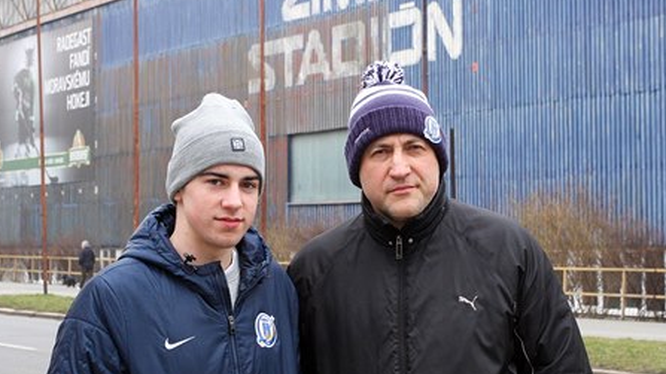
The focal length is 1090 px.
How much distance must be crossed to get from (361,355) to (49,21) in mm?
48603

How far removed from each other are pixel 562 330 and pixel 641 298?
69.8ft

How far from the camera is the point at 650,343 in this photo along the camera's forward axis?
1639cm

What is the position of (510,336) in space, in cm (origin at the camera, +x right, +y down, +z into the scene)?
(49, 41, 300)

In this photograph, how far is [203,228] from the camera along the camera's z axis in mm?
2997

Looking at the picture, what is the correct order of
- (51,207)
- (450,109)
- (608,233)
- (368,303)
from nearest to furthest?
(368,303) < (608,233) < (450,109) < (51,207)

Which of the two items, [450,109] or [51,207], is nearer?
[450,109]

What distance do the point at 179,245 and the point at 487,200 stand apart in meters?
26.5

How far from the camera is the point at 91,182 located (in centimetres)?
4588

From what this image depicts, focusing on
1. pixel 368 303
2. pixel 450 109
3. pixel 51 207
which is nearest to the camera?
pixel 368 303

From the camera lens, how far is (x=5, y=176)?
5278cm

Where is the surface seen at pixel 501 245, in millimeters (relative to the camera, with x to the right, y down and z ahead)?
(471, 163, 3037)

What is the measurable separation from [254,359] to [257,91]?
113ft

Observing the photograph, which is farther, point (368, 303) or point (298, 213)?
point (298, 213)

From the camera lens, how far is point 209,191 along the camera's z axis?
121 inches

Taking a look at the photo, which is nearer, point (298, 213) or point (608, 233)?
point (608, 233)

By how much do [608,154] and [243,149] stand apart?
23.9 m

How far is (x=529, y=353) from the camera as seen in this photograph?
2972 mm

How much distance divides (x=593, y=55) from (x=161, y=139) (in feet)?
65.0

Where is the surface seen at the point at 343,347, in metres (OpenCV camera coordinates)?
(0.03, 0.46, 3.09)

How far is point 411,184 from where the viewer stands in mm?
3020

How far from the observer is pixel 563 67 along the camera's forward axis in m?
27.4

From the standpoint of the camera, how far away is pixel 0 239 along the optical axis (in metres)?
52.8
